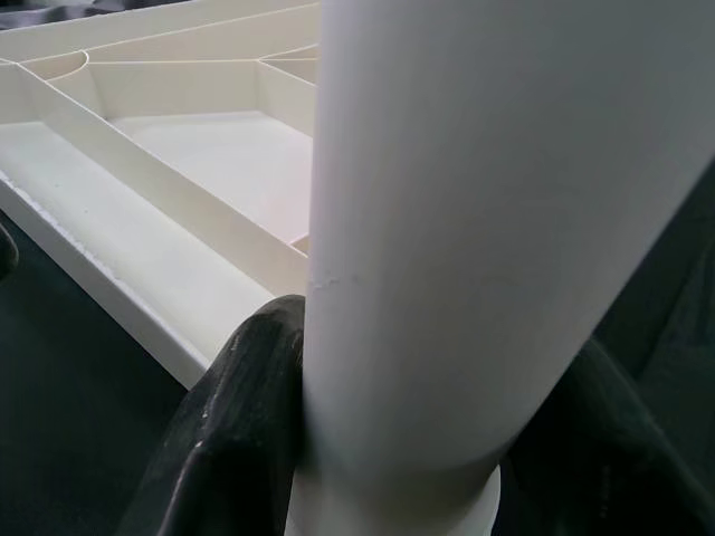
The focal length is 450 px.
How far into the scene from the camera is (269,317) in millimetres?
70

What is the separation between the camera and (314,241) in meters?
0.055

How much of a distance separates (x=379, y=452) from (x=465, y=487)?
0.049 feet

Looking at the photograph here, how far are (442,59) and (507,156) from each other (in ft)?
0.040

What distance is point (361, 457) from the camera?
61mm

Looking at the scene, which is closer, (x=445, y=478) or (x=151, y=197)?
(x=445, y=478)

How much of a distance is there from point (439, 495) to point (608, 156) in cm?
5.0

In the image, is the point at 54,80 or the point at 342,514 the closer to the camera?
the point at 342,514

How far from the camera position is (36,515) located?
120 millimetres

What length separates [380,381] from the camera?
54 mm

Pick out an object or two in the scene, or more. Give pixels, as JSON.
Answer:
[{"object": "leg", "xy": [480, 225]}]

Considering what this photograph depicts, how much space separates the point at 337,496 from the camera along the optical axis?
0.218 ft

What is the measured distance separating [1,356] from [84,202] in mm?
75

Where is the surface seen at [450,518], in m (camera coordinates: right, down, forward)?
(0.014, 0.039, 0.068)

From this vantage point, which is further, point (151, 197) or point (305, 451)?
point (151, 197)

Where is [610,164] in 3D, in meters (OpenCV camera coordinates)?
(0.027, -0.011, 0.048)

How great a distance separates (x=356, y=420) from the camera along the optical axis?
0.058 metres

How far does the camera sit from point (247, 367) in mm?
63
